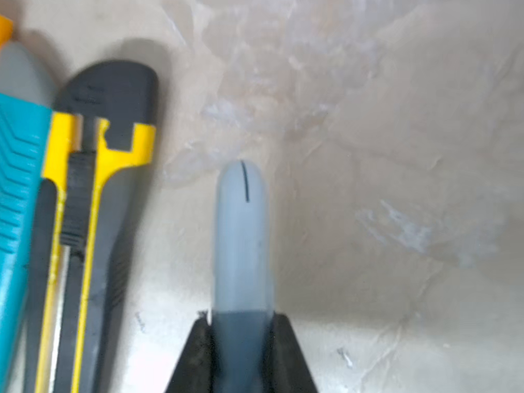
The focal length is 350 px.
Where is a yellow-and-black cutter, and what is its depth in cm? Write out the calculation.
Location: (94, 169)
Endpoints: (31, 250), (128, 267)
Span in pixels = sqrt((128 - 31)**2 + (267 - 250)**2) = 98 px
Physical span ~ 3.7 cm
Depth = focal length * physical span / span in pixels = 350 * 3.7 / 98 = 13.2 cm
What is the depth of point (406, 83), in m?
0.126
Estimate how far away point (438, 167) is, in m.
0.123
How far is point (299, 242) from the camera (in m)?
0.131
